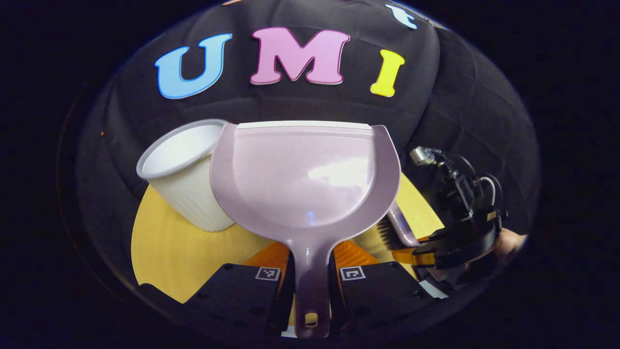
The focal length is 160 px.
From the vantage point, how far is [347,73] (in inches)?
18.09

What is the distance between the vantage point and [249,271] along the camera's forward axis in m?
0.068

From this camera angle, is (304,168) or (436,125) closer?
(304,168)

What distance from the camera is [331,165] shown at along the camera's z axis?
0.159m

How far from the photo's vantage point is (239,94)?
0.437 metres

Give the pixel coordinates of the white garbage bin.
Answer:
[186,177]

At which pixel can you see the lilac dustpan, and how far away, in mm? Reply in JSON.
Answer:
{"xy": [302, 179], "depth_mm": 155}

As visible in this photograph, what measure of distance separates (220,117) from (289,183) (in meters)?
0.524

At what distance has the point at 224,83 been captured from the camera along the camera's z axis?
384 mm

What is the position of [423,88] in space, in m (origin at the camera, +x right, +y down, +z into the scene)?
(0.640, -0.563, 0.548)

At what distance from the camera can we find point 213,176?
12.6 cm

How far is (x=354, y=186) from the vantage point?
0.155m

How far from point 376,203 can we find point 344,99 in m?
0.575

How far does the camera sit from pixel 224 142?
0.146 meters

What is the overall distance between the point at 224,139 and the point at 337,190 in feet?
0.449

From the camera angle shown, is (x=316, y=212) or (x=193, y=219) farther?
(x=193, y=219)

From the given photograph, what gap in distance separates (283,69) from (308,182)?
505mm

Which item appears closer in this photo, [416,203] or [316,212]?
[316,212]

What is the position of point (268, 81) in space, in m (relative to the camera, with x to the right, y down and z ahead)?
(-0.142, -0.378, 0.426)
